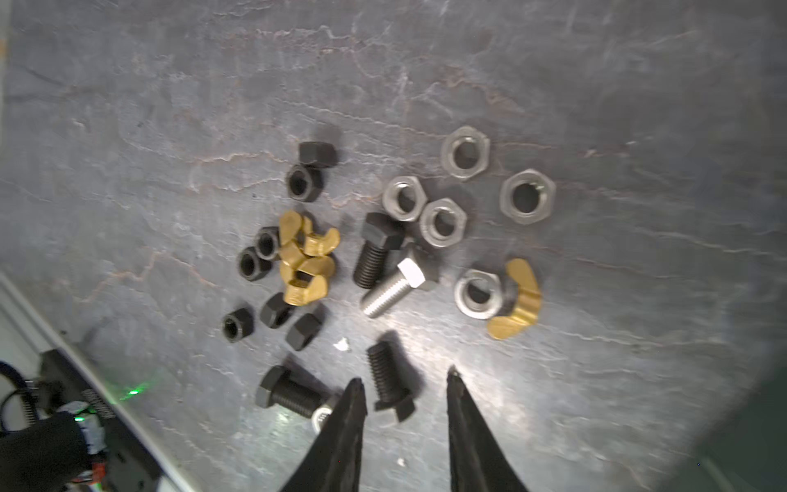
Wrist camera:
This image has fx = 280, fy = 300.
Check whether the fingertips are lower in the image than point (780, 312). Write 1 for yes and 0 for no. 1
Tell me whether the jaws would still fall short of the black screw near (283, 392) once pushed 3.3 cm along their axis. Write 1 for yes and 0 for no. 1
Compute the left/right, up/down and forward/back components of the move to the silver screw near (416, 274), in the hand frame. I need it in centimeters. 0.4 cm to the right; 0.8 cm up; 6.0 cm forward
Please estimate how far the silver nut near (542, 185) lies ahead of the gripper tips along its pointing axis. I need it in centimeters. 6.9 cm
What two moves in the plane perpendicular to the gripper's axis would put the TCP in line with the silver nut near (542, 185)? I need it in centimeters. 6.4 cm to the right; 5.0 cm up
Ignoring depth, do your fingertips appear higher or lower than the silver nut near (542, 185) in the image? lower
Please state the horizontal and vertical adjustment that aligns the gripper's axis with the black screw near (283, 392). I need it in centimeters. 8.6 cm to the left; 8.7 cm down
